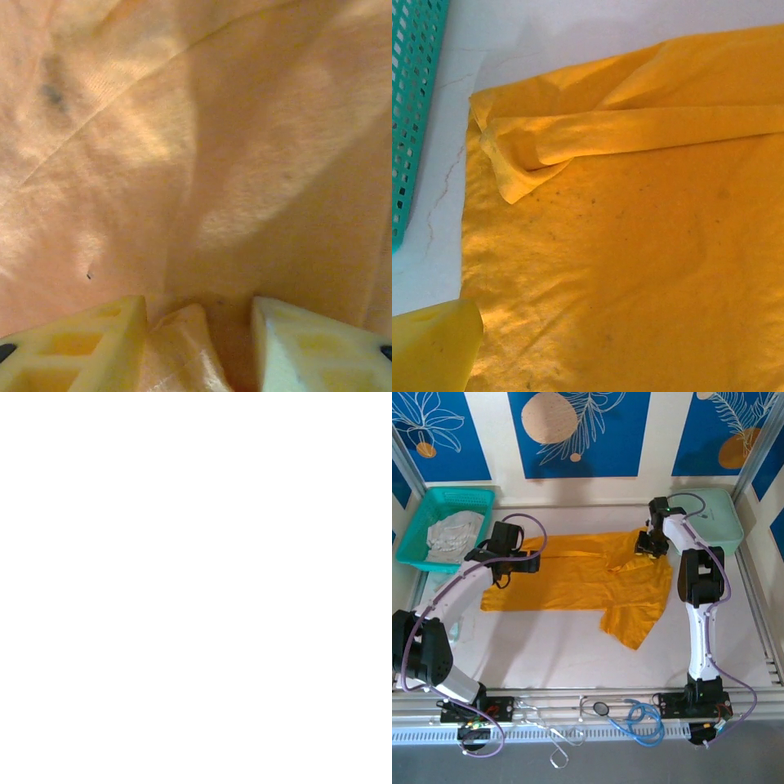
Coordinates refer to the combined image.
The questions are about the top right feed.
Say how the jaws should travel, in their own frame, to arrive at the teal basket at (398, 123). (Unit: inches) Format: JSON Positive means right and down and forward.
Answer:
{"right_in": -7.0, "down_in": -0.8, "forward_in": 6.4}
